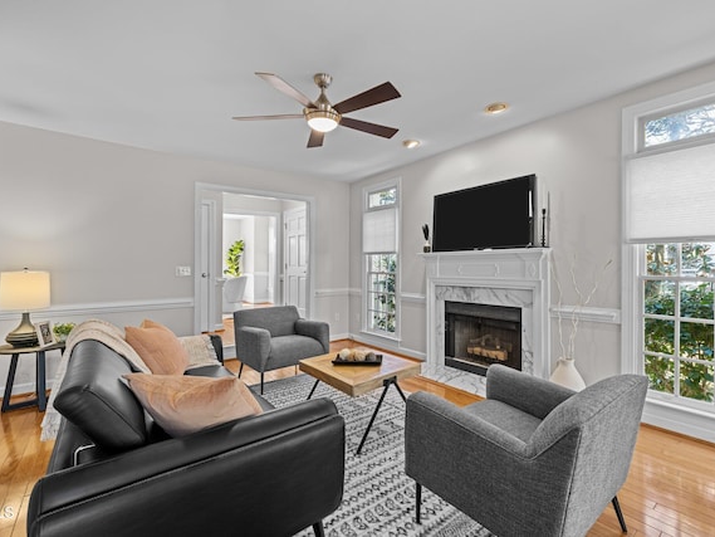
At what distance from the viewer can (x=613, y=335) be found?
2850mm

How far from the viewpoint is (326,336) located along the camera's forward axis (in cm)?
390

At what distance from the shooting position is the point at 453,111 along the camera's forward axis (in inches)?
125

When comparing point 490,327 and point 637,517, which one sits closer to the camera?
point 637,517

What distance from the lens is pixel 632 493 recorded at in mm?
1941

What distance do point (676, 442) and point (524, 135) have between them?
278cm

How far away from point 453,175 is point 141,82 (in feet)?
10.1

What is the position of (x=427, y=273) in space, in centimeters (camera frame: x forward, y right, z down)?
(437, 86, 6)

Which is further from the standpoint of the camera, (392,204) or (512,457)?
(392,204)

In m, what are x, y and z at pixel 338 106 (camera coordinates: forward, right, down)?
(2.42, -0.12, -1.08)

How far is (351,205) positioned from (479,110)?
309cm

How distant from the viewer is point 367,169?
16.7 feet

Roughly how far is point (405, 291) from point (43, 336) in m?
3.71

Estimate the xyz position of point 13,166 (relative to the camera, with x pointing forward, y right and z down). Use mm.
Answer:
(3621, -3268, -970)

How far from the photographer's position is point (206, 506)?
118 cm

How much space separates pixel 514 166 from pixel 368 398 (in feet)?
8.70

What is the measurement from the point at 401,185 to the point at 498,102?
2.02m

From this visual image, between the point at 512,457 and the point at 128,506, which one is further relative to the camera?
the point at 512,457

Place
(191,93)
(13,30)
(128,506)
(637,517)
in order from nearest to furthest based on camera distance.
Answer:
1. (128,506)
2. (637,517)
3. (13,30)
4. (191,93)

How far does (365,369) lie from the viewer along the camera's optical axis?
264 cm

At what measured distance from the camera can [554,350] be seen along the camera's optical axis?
323 cm

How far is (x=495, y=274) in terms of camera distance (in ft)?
11.9

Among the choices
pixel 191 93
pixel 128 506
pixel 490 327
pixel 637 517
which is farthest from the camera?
pixel 490 327
